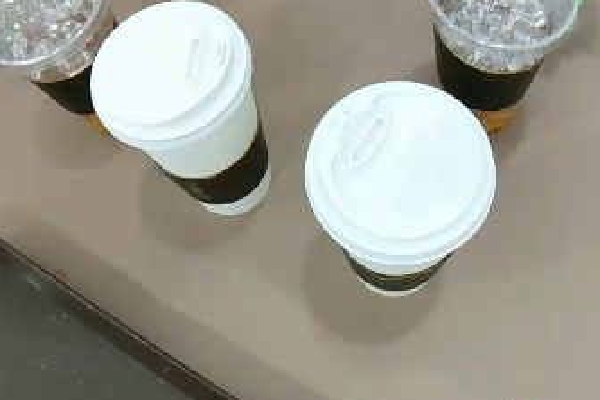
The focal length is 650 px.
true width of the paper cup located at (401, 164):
9cm
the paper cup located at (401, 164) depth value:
29cm
